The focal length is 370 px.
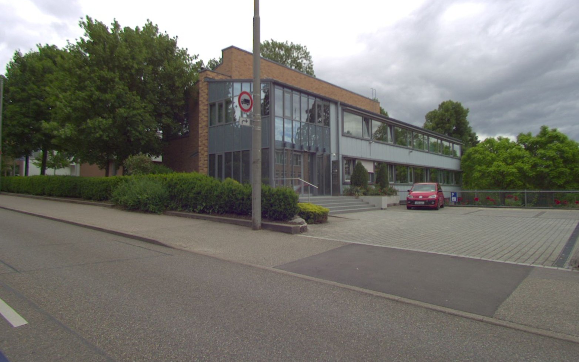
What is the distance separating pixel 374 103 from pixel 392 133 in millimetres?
9511

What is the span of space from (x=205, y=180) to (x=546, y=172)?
39.8m

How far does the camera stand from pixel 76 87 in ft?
67.5

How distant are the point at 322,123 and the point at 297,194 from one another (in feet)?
36.6

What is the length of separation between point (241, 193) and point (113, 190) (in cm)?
821

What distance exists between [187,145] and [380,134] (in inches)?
588

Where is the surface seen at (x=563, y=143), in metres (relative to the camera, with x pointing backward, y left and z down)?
(-37.08, -27.01, -3.60)

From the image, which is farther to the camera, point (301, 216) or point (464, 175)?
point (464, 175)

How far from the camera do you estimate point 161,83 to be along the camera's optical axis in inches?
998

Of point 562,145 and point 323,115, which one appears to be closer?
point 323,115

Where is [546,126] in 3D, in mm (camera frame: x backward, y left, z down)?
(-38597, -26420, -5427)

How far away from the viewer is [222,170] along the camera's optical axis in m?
20.4

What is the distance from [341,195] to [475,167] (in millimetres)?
27255

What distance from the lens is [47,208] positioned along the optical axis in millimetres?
15273

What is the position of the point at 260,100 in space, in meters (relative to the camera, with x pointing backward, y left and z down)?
(-10.46, 0.84, -2.23)

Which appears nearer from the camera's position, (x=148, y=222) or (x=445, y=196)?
(x=148, y=222)

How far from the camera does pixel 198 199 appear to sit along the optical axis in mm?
13140

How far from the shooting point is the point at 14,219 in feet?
38.3

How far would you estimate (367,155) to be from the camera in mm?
25533

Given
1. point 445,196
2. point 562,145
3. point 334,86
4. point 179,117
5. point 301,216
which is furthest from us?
point 562,145

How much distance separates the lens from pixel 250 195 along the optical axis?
1148cm

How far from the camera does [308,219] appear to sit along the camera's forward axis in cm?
1232

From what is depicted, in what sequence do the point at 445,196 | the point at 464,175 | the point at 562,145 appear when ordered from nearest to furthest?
the point at 445,196
the point at 562,145
the point at 464,175
